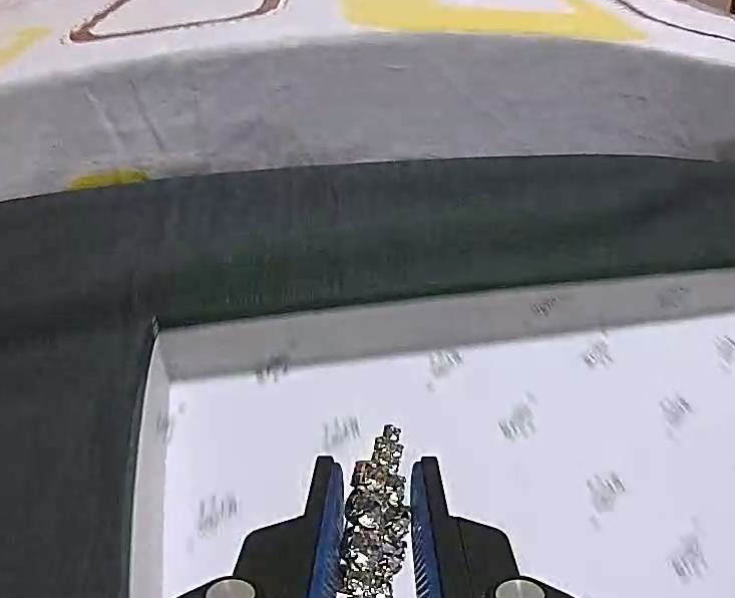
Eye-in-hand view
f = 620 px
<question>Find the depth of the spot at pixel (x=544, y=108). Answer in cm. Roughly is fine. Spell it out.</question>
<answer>forty-five centimetres</answer>
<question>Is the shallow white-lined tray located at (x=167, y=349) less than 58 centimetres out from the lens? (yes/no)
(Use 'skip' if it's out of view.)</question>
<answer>yes</answer>
